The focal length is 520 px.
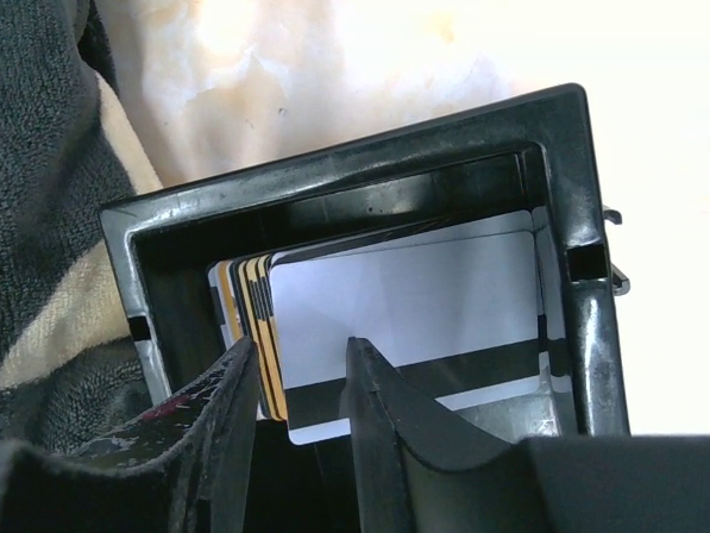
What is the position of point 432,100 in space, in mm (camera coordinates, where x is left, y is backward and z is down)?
(-26, -179, -57)

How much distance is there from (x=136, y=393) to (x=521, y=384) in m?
0.116

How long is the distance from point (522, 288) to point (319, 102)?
10.3 centimetres

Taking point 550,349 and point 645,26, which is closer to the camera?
point 550,349

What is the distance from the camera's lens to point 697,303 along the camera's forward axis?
0.562 ft

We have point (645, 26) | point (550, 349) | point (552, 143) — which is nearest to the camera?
point (552, 143)

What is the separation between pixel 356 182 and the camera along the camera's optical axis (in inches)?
4.73

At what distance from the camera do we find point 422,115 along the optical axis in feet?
0.594

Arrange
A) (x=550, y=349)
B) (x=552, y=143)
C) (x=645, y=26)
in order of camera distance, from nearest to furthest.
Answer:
(x=552, y=143), (x=550, y=349), (x=645, y=26)

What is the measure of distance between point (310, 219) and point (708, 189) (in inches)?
4.84

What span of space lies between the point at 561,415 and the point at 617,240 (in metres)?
0.071

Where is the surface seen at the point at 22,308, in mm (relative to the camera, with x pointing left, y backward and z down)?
(91, -133, 12)

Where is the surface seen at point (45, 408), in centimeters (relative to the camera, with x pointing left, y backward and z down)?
(9.4, -14.9, 4.3)

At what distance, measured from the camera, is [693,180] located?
0.164 m

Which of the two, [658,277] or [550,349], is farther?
[658,277]

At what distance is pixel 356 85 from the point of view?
0.184 m

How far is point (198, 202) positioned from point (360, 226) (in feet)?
0.138

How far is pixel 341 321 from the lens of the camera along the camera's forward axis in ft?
0.447

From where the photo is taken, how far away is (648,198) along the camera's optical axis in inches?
6.63

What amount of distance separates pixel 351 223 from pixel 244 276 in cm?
3.2

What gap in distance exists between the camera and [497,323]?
0.439ft

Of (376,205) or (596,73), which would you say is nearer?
(376,205)

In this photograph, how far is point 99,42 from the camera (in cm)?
20.2
